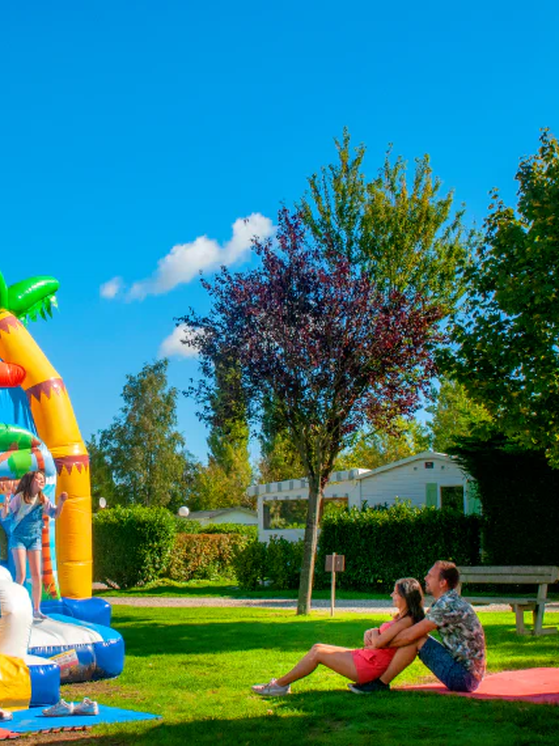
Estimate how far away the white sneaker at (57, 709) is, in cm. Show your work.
Opposite edges: (42, 710), (74, 709)
Actual size across the view ≈ 22.9 cm
Apparent size = √((74 - 42)² + (710 - 709)²) = 32 px
Focal length ≈ 1000 px
Depth = focal length × actual size / apparent size = 1000 × 22.9 / 32 = 715.6 cm
